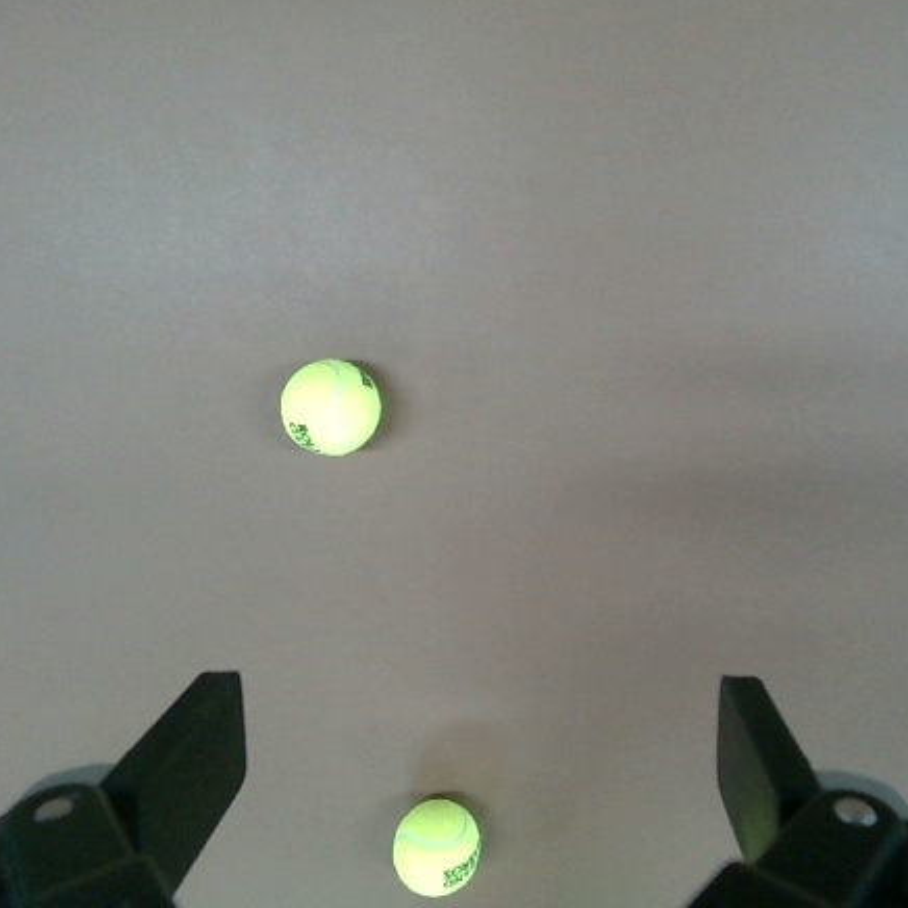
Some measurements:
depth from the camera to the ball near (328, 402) That's 54.8 cm.
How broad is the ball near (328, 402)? I'd put it at 6.6 cm.
